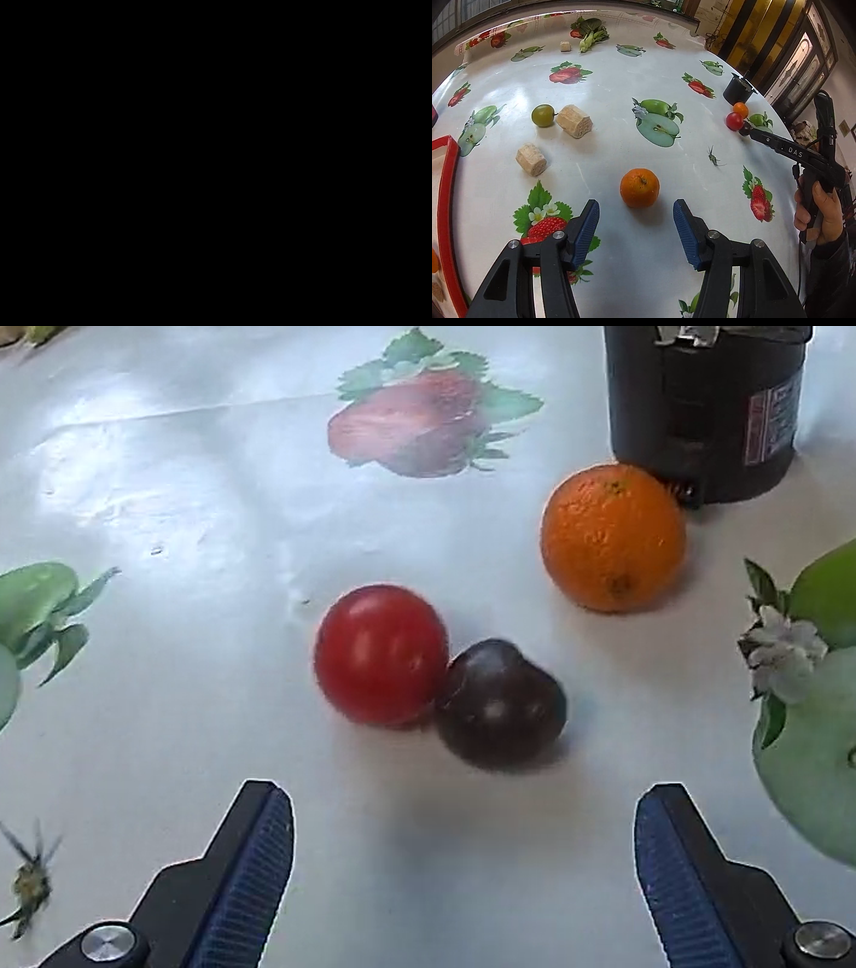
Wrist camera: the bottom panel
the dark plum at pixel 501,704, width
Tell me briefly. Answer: About 2.7 centimetres, judging by the image.
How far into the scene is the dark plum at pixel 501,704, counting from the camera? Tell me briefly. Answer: Its depth is about 15.0 centimetres.
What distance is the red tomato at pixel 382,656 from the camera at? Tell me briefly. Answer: The red tomato at pixel 382,656 sits about 15.6 centimetres away.
